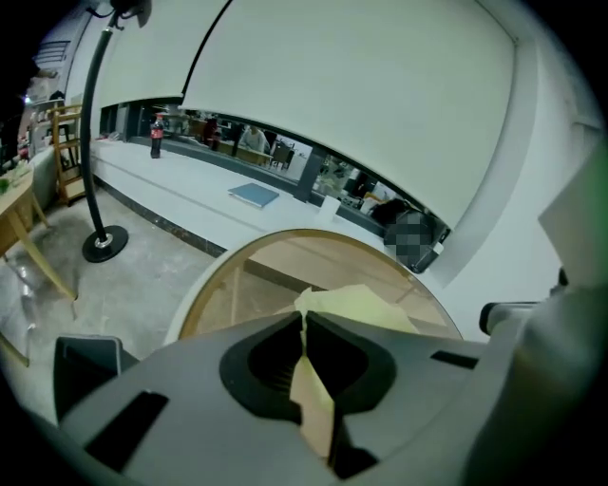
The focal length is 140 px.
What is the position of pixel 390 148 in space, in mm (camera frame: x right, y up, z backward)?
(380, 413, -504)

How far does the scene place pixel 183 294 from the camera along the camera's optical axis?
47.8 cm

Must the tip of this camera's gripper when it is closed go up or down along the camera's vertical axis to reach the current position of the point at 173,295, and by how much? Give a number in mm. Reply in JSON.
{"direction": "down", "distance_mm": 165}

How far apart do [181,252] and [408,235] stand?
3.830 ft

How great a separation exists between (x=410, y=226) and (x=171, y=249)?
126.1 cm

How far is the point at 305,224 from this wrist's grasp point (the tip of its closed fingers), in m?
0.445

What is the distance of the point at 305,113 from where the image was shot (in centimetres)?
47.9

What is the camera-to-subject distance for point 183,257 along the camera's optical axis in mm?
608

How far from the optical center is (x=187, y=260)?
0.609 meters

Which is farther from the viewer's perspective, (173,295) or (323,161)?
(323,161)

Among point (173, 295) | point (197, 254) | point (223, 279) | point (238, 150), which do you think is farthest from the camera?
point (238, 150)

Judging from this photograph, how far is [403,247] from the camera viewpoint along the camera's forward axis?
0.632 meters

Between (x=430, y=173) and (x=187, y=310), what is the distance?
925 mm

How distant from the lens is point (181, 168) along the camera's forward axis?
541 millimetres

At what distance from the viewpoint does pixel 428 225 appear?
608mm

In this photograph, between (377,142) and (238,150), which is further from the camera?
(238,150)

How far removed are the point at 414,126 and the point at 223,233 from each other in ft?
3.251

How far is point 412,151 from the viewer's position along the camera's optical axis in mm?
489

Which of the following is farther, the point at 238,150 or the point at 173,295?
the point at 238,150

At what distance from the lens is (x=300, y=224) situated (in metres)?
0.522

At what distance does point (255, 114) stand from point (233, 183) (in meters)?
0.334

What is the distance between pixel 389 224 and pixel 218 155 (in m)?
1.110

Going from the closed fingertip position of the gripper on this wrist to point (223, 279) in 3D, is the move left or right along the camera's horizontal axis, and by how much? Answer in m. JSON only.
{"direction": "left", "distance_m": 0.112}

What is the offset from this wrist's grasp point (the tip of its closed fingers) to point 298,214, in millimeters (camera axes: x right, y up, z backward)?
(-29, 168, -473)

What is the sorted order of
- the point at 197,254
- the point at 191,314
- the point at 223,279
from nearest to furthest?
the point at 191,314
the point at 223,279
the point at 197,254

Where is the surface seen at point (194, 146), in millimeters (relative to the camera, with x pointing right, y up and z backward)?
(-721, 636, -703)

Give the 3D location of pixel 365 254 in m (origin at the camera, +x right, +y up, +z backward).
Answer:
(0.188, -0.037, -0.419)
